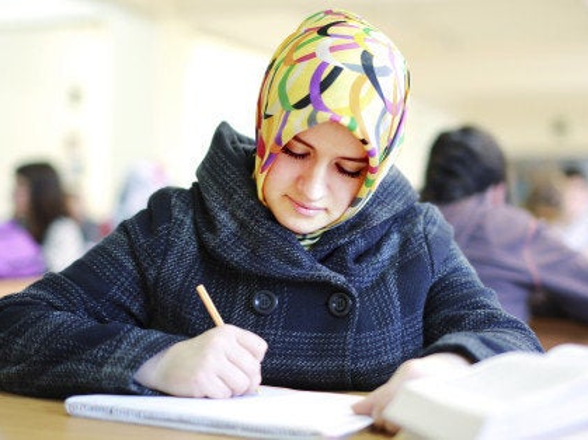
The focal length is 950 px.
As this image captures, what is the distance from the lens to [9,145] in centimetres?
892

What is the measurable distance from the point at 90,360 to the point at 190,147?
7364 millimetres

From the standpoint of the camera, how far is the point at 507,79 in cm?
1145

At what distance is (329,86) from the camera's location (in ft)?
3.55

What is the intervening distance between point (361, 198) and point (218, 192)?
7.5 inches

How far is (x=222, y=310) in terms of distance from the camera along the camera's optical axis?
1156 mm

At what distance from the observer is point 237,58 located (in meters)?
9.97

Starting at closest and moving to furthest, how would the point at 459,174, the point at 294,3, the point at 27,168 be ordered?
the point at 459,174 < the point at 27,168 < the point at 294,3

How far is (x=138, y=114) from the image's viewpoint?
25.2 feet

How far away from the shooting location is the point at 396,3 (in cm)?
757

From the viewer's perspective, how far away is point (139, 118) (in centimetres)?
767

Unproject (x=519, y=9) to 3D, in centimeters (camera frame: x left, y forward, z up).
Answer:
(-195, 820, 183)

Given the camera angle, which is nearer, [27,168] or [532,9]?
[27,168]

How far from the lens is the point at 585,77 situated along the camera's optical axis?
10979 millimetres

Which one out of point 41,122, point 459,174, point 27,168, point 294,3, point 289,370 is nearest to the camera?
point 289,370

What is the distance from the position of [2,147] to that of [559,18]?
5244 millimetres

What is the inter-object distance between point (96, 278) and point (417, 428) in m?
0.55

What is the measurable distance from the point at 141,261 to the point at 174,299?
6 cm

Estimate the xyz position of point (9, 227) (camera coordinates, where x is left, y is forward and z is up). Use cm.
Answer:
(99, 332, -3)

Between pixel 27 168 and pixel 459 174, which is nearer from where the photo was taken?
pixel 459 174

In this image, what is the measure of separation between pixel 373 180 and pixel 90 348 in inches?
14.8

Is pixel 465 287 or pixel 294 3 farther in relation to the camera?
pixel 294 3

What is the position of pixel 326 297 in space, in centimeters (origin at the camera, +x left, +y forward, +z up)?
(-4, 113, -9)
